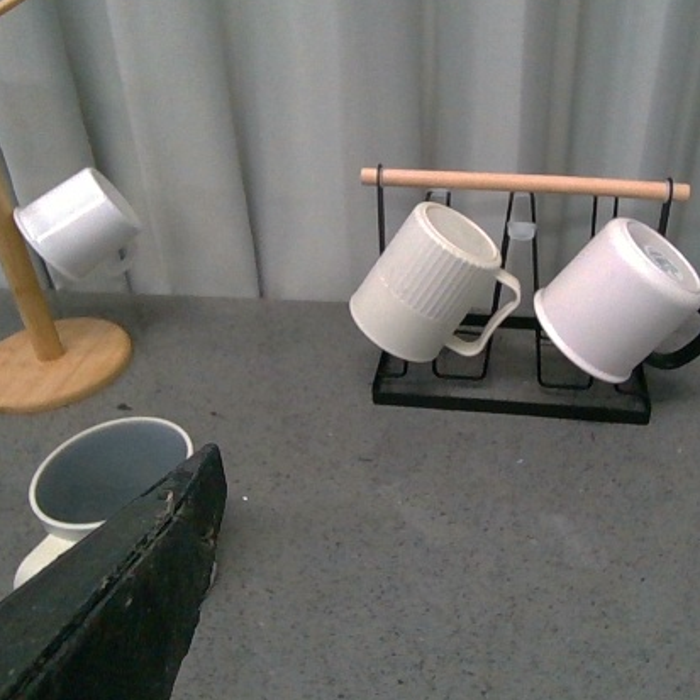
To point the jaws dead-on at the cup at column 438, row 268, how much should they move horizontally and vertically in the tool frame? left 0.2 inches, down 5.5 inches
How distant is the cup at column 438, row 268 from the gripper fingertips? about 14.7 inches
